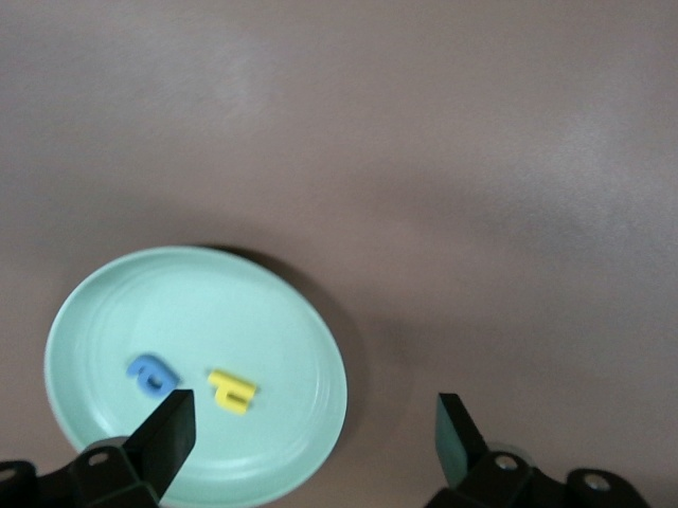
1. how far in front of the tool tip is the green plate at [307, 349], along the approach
11.7 cm
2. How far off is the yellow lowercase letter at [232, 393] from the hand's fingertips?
15.2 cm
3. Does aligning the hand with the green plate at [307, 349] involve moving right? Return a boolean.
false
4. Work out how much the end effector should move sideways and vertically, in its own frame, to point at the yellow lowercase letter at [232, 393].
6.9 cm to the left; 4.6 cm down
